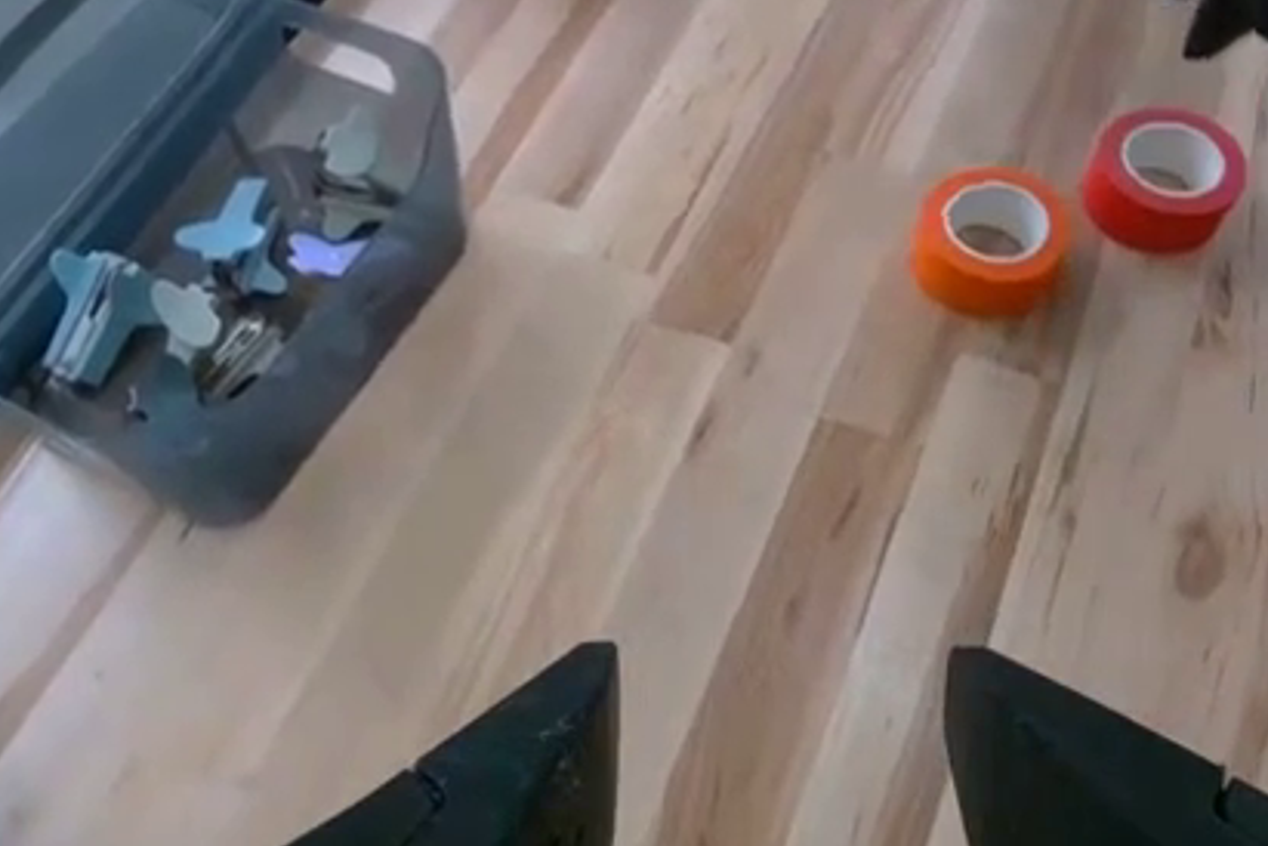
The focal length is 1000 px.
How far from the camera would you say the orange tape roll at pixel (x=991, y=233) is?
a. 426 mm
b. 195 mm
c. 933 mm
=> a.
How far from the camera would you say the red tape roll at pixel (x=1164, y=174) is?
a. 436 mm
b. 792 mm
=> a.
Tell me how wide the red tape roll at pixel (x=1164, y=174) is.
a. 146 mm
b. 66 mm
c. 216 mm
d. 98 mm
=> b.
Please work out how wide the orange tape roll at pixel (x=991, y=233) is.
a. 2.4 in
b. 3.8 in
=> a.
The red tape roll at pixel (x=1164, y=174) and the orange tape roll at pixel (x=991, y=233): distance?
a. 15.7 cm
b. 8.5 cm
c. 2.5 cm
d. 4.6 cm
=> b.
